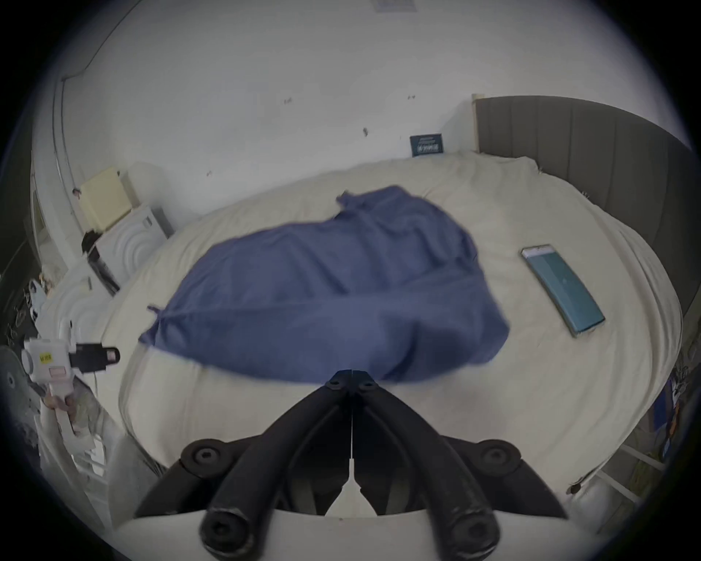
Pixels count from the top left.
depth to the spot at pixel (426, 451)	4 centimetres.
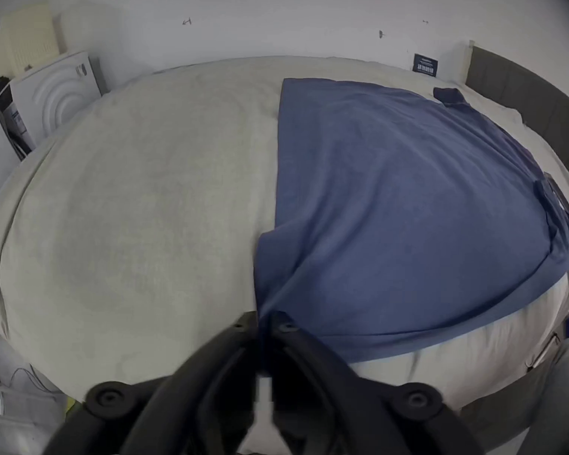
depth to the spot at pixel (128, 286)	13 centimetres.
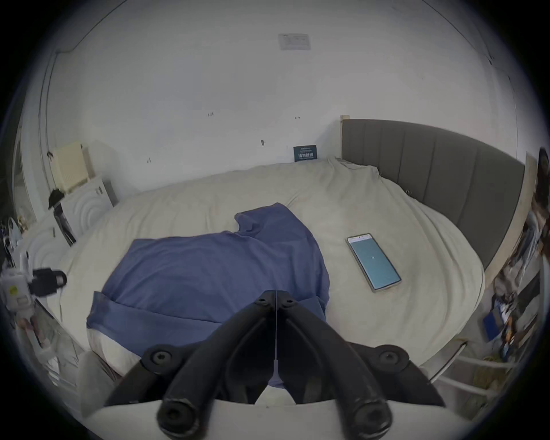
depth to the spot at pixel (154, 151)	102 centimetres.
